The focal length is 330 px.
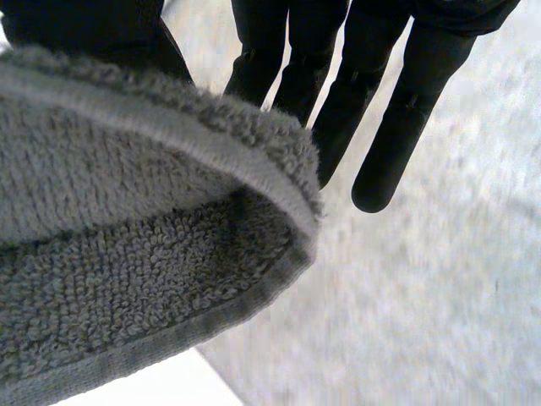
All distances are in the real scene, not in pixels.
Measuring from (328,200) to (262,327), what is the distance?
0.871 ft

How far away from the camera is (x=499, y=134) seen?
1.788 feet

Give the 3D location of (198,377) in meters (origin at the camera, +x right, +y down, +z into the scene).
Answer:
(-0.121, 0.311, 0.580)

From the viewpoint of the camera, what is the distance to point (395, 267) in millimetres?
561

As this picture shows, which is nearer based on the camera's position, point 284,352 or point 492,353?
point 492,353

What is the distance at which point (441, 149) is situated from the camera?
56.9cm

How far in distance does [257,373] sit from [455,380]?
324mm

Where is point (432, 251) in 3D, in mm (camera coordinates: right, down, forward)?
(272, 85, 547)

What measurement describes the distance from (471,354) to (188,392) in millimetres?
446

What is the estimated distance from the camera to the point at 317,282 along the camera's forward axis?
597 mm

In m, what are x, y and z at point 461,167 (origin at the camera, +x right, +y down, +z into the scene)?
(0.325, -0.056, 0.555)

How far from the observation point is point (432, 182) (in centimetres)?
56.5

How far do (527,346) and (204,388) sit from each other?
1.670ft

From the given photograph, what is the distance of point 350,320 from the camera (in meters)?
0.569

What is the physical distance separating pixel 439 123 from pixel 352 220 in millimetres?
226

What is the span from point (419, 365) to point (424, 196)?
0.273 m

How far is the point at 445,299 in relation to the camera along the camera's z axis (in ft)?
1.735

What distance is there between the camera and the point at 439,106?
58.4cm

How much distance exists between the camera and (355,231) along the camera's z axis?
591 millimetres

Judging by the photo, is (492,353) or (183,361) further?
(183,361)
